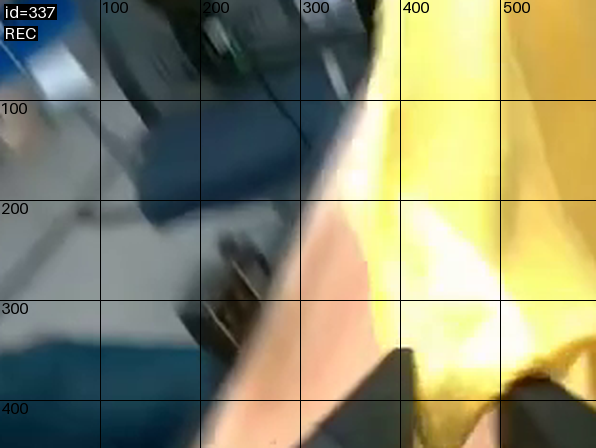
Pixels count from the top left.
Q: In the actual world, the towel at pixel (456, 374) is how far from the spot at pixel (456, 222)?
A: 3.3 centimeters
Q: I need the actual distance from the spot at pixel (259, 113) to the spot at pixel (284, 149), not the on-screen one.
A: 20.2 centimeters
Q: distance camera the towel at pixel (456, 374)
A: 9.2 centimeters
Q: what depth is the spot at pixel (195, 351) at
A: 88.7 centimeters
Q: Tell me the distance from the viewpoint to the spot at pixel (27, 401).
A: 81.9 centimeters
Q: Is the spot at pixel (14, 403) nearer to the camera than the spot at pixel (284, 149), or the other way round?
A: the spot at pixel (14, 403)
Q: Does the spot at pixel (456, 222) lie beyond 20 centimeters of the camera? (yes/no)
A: no
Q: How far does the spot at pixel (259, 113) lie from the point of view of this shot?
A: 150.9 centimeters
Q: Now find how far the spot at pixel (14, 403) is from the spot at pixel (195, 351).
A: 22.5 centimeters
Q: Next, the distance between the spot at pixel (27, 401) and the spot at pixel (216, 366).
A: 50.0 centimeters
